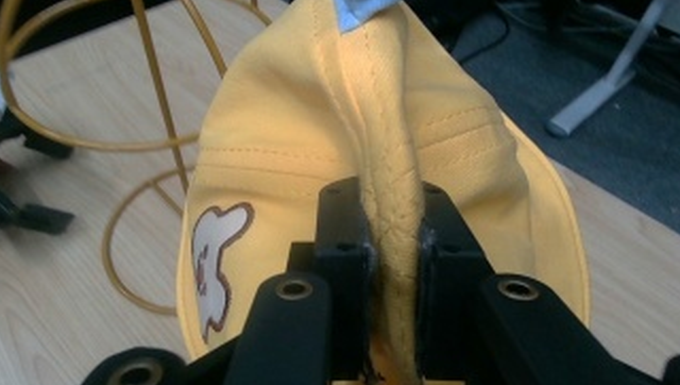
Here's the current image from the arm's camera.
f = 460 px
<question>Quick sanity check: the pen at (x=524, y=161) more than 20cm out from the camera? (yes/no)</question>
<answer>Not in this picture</answer>
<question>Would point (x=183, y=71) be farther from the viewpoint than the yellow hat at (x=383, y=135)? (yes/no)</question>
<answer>Yes</answer>
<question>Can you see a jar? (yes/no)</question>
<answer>No</answer>
